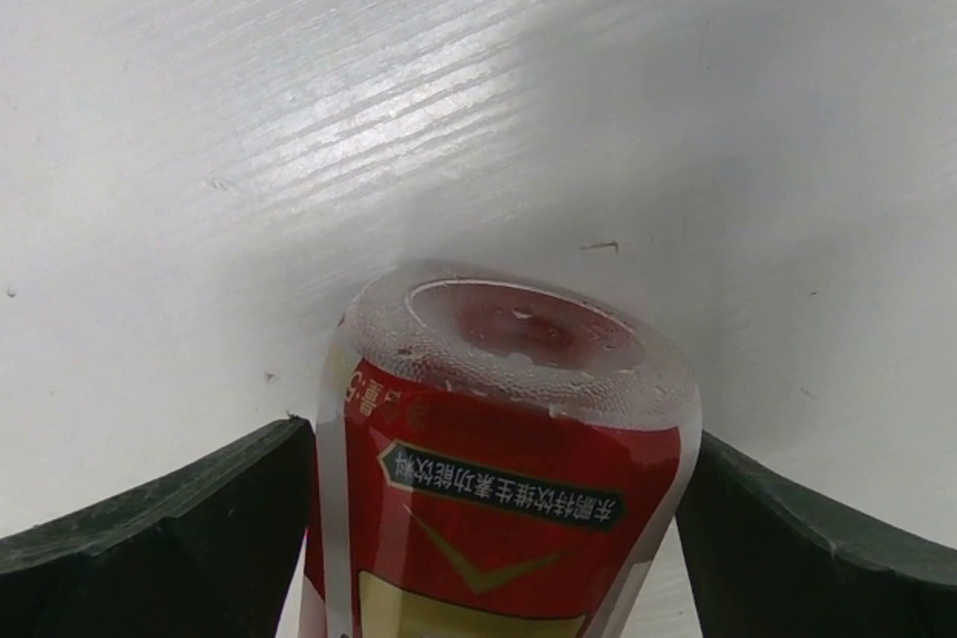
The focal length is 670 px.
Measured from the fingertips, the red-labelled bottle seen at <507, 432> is 47 mm away.
